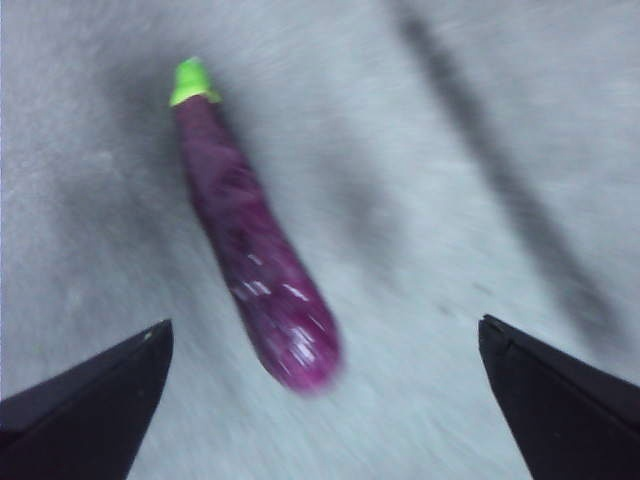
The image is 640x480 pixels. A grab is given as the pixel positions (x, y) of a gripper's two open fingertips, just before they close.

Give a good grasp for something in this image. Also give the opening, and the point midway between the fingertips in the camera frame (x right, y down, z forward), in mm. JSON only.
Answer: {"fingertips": [[182, 242], [282, 199]], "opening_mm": 54, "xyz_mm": [-47, -10, 228]}

